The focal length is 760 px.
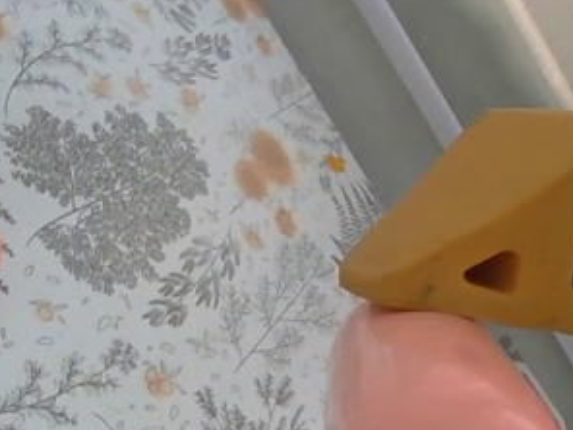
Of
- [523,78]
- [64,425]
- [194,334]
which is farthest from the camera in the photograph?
[523,78]

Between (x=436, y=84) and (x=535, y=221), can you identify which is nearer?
(x=535, y=221)

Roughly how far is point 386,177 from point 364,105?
76 millimetres

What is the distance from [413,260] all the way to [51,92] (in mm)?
395

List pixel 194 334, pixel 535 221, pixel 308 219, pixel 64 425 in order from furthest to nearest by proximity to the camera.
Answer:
1. pixel 308 219
2. pixel 194 334
3. pixel 64 425
4. pixel 535 221

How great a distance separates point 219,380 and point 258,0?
375 mm

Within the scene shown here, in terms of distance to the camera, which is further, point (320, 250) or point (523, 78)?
point (523, 78)

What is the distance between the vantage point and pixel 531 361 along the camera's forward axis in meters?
0.789

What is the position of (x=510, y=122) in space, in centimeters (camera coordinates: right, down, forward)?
(2.9, -1.2, 9.8)

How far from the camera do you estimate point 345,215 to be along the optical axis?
63.1 cm

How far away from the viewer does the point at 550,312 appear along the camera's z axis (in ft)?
0.268

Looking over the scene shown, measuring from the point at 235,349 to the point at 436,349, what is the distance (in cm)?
39.5

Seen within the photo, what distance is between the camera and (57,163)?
1.391 ft

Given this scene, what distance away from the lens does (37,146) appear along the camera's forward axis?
0.420 m

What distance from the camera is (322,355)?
0.515 m

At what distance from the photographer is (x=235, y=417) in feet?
1.400

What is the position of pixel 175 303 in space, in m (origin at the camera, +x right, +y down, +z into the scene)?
(-0.061, 0.050, 0.437)

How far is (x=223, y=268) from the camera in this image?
0.483 m

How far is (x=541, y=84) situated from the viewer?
717mm

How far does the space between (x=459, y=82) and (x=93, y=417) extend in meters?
0.515

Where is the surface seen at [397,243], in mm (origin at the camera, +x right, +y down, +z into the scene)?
(13, 3, 90)

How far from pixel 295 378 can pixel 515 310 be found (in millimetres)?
412

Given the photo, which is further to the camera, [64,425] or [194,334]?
[194,334]
